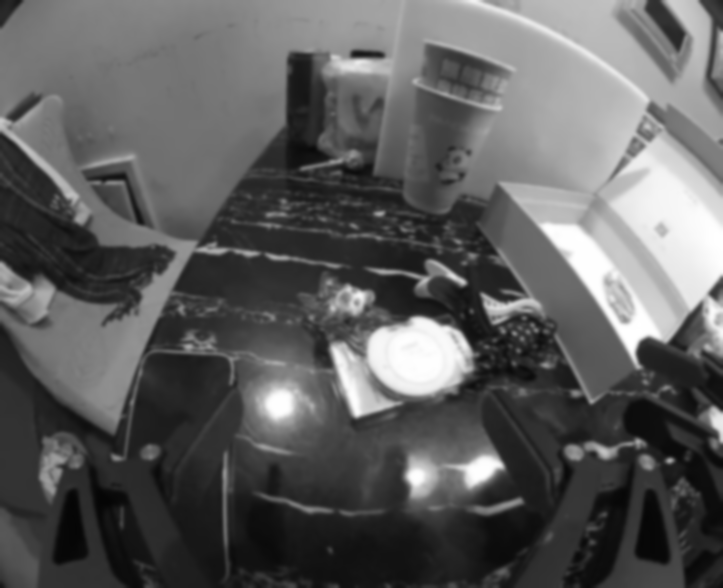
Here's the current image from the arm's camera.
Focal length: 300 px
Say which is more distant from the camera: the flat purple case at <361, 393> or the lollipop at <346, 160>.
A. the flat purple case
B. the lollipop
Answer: B
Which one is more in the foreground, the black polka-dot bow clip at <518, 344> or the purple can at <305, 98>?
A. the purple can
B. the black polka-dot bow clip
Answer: B
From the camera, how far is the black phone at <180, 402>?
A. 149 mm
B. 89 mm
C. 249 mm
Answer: A
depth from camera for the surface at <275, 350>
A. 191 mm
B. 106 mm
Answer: A
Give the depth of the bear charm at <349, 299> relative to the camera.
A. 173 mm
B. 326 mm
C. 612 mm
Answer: A
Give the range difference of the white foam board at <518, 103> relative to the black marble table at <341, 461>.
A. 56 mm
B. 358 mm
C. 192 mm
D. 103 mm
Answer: D
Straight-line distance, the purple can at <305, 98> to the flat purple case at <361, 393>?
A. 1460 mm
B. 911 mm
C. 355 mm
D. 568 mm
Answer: C
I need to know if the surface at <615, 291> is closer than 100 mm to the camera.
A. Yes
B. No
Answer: B
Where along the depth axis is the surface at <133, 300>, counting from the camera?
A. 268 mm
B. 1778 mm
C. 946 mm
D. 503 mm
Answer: D
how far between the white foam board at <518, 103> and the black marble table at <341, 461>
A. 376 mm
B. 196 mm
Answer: A
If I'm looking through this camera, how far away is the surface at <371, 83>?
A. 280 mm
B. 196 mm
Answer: A
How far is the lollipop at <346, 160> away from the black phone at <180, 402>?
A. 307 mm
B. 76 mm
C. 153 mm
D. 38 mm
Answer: A
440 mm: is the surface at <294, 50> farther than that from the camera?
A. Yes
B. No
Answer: B
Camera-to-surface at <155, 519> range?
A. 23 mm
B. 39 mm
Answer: B
